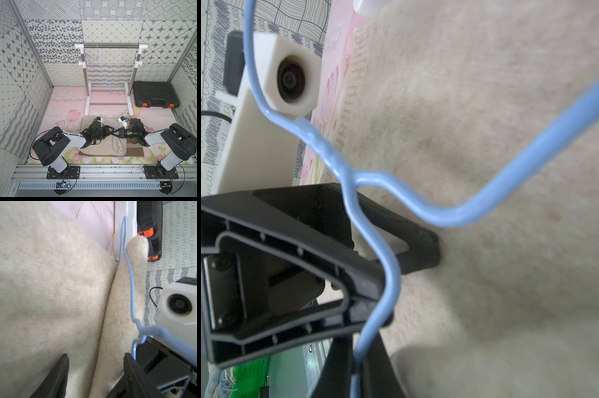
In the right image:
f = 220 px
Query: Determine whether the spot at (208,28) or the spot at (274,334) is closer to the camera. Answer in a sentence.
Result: The spot at (274,334) is closer.
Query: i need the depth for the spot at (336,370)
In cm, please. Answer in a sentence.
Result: That's 6.2 cm.
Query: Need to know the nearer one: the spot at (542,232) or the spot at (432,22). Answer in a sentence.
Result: It's the spot at (542,232).
